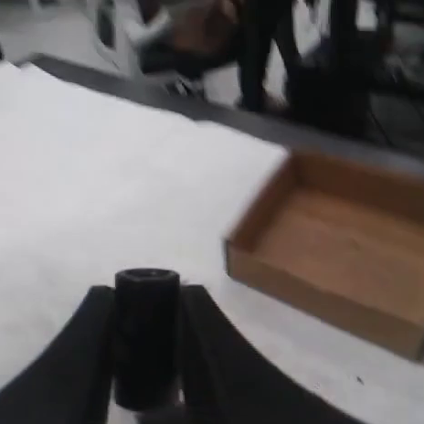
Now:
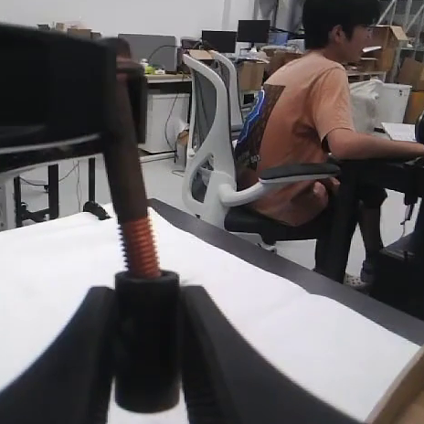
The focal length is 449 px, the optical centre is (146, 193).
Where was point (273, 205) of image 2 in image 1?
[183, 34]
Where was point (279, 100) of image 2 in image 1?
out of view
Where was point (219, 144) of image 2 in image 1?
out of view
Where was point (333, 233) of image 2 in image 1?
[247, 52]
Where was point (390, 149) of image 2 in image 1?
out of view
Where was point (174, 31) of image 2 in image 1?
out of view
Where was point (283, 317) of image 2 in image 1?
[166, 151]
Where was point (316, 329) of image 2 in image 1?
[197, 156]
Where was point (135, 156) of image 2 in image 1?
moved
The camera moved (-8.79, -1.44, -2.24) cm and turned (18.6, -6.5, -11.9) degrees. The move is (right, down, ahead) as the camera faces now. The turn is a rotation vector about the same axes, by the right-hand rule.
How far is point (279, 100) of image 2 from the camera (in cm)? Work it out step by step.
Same point in image 1: out of view, so can't triangulate
Estimated depth ≈ 153.4 cm
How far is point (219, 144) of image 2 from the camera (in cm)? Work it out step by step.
Same point in image 1: out of view, so can't triangulate
Estimated depth ≈ 156.9 cm
